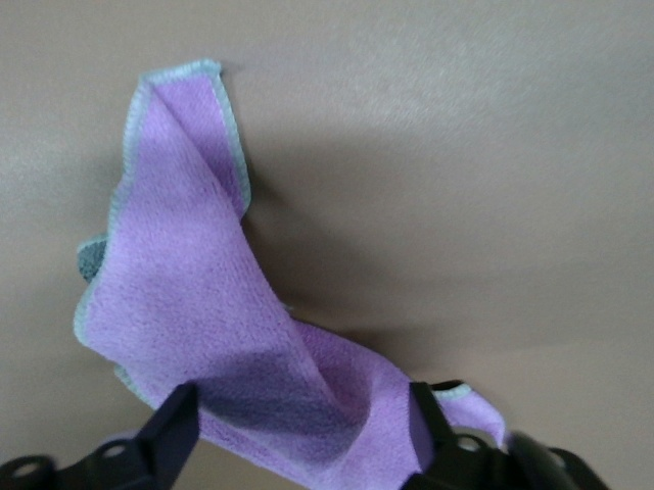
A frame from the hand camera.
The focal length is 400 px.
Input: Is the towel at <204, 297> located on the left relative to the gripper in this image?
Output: Yes.
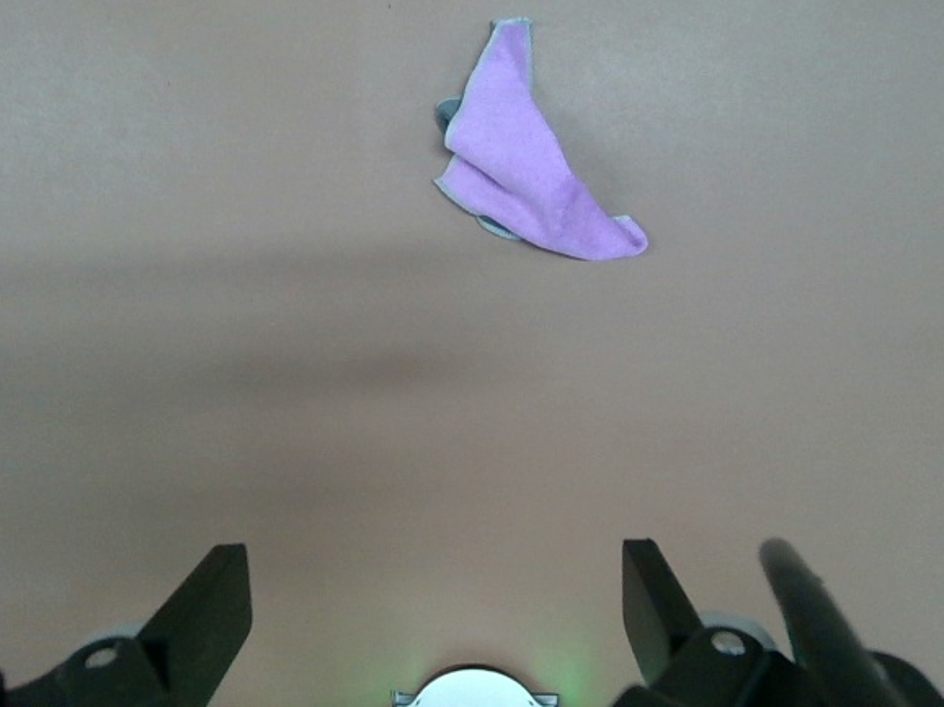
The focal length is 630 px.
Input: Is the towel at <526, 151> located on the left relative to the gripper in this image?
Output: No.
